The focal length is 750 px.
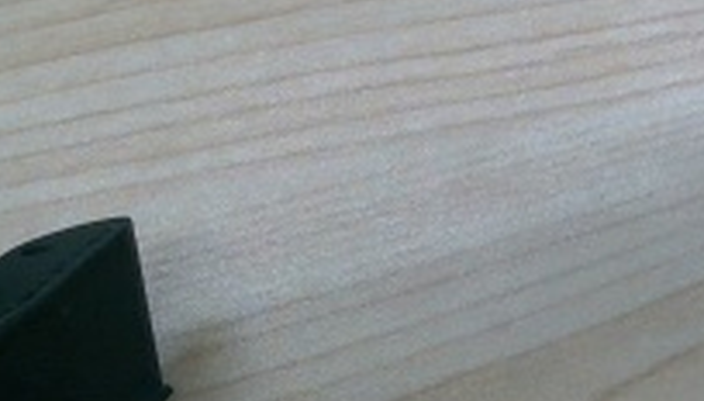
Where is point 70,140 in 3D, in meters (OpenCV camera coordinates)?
(-0.054, -0.011, 0.158)

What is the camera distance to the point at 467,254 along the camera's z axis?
138mm

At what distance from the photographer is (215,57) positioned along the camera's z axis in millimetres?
161

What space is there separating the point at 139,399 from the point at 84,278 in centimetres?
2.1

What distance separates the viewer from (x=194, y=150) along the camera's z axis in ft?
0.505

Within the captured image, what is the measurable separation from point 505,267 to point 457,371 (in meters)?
0.021

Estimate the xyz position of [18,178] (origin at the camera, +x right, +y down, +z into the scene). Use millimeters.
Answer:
(-63, -4, 157)

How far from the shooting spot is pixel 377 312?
0.137 m

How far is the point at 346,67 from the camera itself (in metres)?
0.156

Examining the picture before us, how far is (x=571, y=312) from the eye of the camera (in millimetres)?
132

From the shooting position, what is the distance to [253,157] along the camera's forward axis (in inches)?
5.97

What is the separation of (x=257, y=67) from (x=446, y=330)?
0.216 feet

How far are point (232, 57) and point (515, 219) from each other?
0.066 m

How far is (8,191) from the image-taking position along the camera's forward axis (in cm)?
15.6

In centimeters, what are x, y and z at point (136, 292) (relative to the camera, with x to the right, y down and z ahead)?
(-2.7, 1.2, 10.0)

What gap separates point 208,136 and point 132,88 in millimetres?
19

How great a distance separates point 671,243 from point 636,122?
2.6 cm

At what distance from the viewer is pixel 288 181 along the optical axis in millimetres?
149
